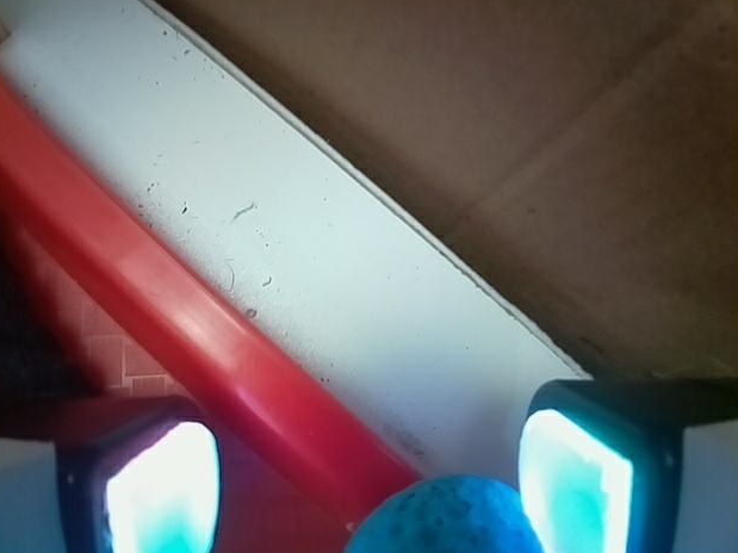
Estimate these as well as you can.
Please tell me the depth of pixel (394,306) as seen from the camera. Give it in cm. Number only. Answer: 9.6
Please tell me the depth of pixel (402,342) as seen from the camera. Give it in cm. Number only. Answer: 9.5
Please tell me the depth of pixel (467,134) as seen from the camera. Give it in cm. Number only. Answer: 8.0
Please tell me the depth of pixel (444,433) as seen from the camera. Give it in cm. Number only. Answer: 9.2
Please tell me the depth of pixel (613,209) as seen from the camera. Give it in cm. Number only. Answer: 7.3
Please tell me the depth of pixel (143,7) as seen from the camera. Give it in cm. Number only. Answer: 9.9
Using depth, how far is pixel (394,306) from pixel (143,7)? Give it in cm. Number only. Answer: 10.6
From where this photo was taken, how far away is pixel (324,70)? Give it in cm. Number only. Answer: 8.9
